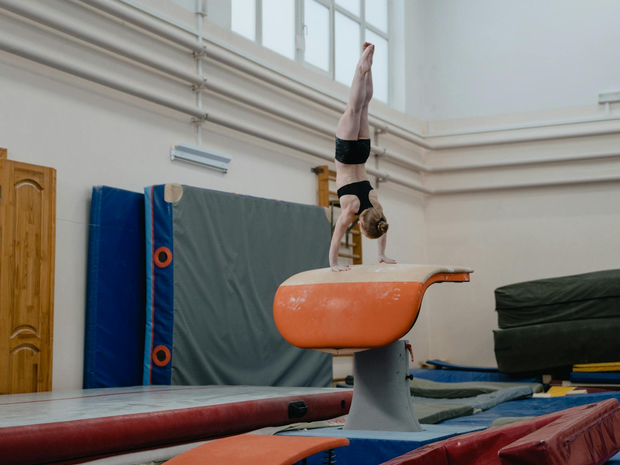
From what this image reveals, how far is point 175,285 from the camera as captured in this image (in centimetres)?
552

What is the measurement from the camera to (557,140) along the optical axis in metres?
9.03

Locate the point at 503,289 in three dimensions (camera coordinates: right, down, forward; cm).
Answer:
(217, 64, 792)

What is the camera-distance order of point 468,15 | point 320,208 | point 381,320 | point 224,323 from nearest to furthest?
point 381,320 < point 224,323 < point 320,208 < point 468,15

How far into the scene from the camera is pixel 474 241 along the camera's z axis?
31.2ft

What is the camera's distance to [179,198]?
5.64m

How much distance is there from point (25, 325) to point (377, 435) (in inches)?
102

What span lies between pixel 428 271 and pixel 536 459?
1538 mm

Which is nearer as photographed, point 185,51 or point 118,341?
point 118,341

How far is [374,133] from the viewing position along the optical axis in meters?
8.90

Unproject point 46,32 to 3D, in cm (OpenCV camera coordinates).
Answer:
(-193, -146, 525)

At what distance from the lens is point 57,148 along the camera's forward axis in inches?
206

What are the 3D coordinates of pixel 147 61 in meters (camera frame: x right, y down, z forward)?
(-1.34, -1.41, 5.89)

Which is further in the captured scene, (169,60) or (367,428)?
(169,60)

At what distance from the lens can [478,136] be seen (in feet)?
31.2

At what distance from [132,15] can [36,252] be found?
208 centimetres

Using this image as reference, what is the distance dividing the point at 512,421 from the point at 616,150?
583 cm

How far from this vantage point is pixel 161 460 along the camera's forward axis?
3295mm

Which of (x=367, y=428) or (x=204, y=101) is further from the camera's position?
(x=204, y=101)

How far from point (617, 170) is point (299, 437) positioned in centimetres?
725

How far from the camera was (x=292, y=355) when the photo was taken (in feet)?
21.6

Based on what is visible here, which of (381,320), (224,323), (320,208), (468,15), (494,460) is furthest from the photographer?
(468,15)

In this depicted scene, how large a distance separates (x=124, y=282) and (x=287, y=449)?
3302 millimetres
